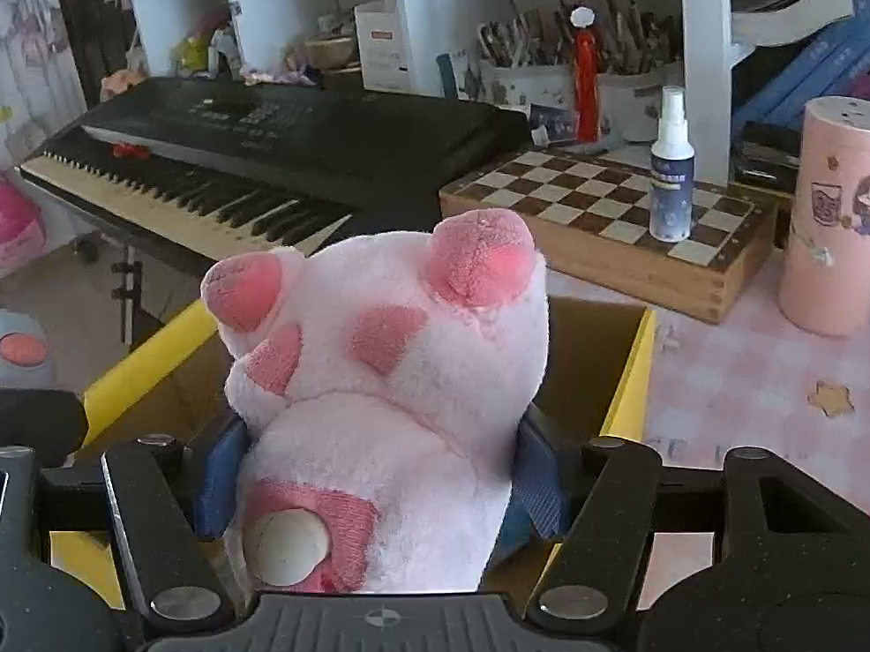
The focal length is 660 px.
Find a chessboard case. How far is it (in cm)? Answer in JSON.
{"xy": [615, 216], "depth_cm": 52.1}
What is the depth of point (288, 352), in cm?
12.6
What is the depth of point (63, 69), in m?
2.26
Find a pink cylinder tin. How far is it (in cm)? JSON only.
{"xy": [844, 216], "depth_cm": 36.3}
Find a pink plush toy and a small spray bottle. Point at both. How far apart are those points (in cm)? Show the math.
Pink plush toy: at (393, 375), depth ≈ 11.4 cm
Small spray bottle: at (672, 163), depth ≈ 44.1 cm
Difference in the image plane ≈ 22.8 cm
Depth difference = 44.1 − 11.4 = 32.7 cm
Distance = √(difference in the image plane² + depth difference²) = √(22.8² + 32.7²) = 39.9 cm
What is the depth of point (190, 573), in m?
0.06
